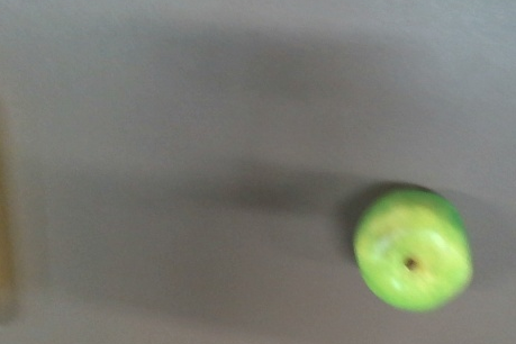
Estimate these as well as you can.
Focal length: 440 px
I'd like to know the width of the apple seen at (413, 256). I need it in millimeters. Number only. 74
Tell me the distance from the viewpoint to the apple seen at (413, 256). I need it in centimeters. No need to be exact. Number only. 28
